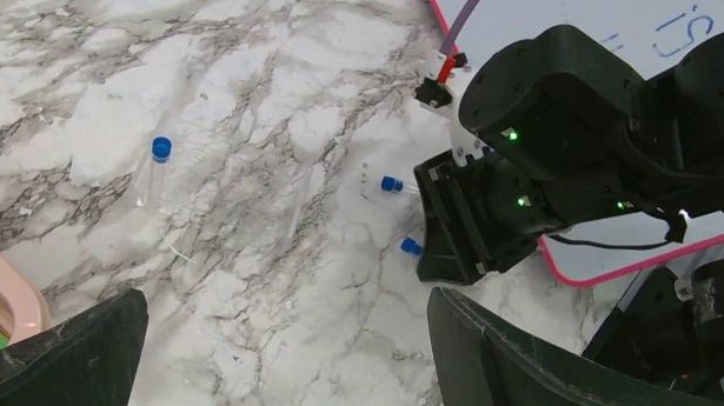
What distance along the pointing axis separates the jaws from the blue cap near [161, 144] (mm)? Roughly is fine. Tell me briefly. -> The approach-axis offset between the TCP and the blue cap near [161, 144] is 191mm.
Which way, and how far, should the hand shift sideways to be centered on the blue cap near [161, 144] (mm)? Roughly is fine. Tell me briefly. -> Measured left/right from the fingertips, the blue cap near [161, 144] sits 95mm to the left.
